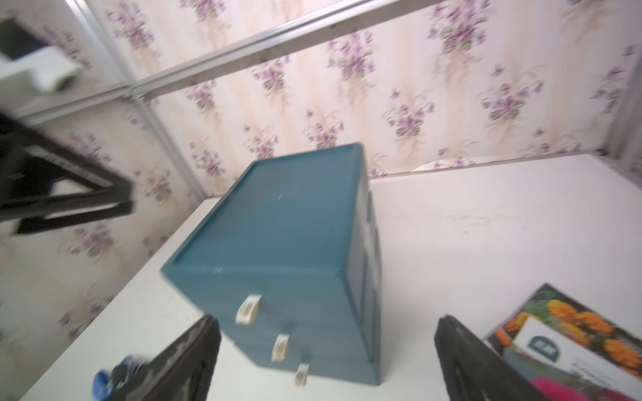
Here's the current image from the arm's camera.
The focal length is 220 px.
- the depth at the point at (x=198, y=74)? (in cm) Just the number.
= 63.4
- how far the point at (x=519, y=135) from the point at (x=198, y=74)
(in cm) Just the number.
= 86.4
- Camera-to-point at (x=519, y=135) range? (in cm) Just the number.
= 56.0
- Give me the range from the camera to the point at (x=469, y=34). (in cm) Just the number.
= 47.5
- Tell me how far into the scene the point at (x=388, y=167) sits, measured from the camera. (in cm) Just the number.
= 67.4
